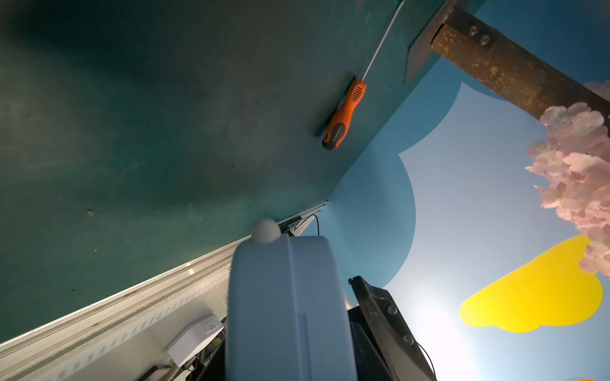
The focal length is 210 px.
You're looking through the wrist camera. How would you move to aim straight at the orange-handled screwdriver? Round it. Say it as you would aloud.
Right by two inches, up by two inches.
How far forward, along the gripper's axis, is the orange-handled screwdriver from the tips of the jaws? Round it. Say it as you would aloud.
Eight inches.
